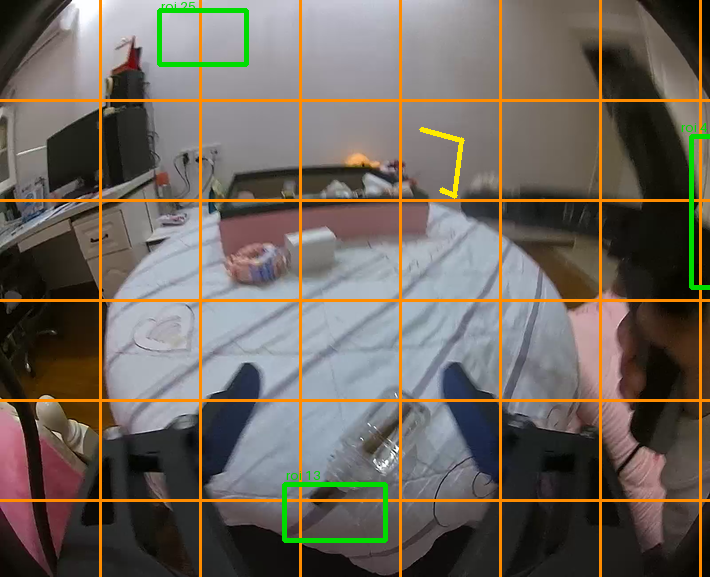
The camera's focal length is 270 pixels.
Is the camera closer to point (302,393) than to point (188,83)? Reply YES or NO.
YES
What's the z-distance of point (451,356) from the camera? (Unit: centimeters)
approximately 18.7 centimetres
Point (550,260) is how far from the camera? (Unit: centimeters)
approximately 201.1 centimetres
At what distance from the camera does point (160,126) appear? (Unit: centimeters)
approximately 100.1 centimetres
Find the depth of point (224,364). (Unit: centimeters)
approximately 17.3 centimetres
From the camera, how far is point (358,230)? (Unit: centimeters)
approximately 35.1 centimetres
